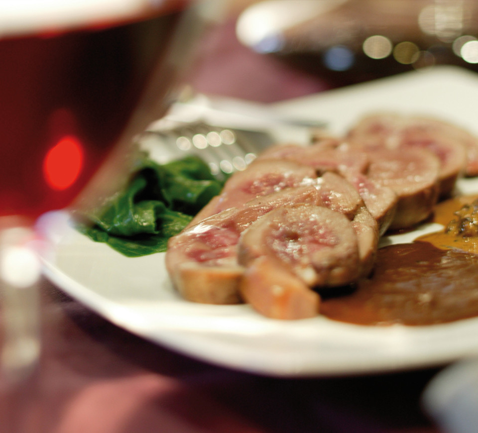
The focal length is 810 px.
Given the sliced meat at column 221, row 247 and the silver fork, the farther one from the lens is the silver fork.
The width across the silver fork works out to 2.9 centimetres.
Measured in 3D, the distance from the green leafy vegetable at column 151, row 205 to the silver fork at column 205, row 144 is 8.9 centimetres.
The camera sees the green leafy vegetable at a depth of 38.6 centimetres.
